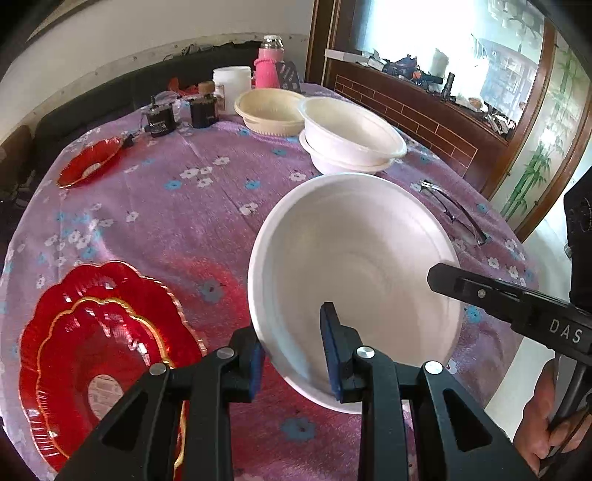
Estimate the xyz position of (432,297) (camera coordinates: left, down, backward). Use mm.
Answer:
(-93, 33, -133)

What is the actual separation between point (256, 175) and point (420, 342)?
26.8cm

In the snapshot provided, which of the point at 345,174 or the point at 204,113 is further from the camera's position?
the point at 204,113

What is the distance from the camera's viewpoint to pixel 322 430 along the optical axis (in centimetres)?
12.2

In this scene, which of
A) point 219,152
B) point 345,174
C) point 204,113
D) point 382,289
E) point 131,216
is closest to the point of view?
point 345,174

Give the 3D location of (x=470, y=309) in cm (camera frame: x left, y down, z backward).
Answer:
(-19.4, 6.6, -19.0)

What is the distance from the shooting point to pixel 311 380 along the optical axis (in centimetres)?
9.1

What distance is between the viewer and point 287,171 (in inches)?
11.87

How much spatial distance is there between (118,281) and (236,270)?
0.346ft

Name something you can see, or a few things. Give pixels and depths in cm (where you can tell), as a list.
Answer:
- beige bowl [271, 111]: 39.3 cm
- small red plate [91, 163]
- white bowl [355, 265]: 15.0 cm
- pink bottle [269, 63]: 45.2 cm
- white jar [232, 82]: 36.7 cm

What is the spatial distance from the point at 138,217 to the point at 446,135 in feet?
3.62

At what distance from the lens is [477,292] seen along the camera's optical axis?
0.328ft

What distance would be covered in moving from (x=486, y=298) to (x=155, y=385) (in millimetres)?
164

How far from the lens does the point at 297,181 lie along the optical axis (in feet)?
0.95

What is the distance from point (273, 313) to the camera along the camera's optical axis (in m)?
0.10

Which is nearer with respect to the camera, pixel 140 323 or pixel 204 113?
pixel 140 323

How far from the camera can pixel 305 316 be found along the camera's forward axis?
0.397 feet

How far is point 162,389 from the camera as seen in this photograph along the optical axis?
0.181 ft
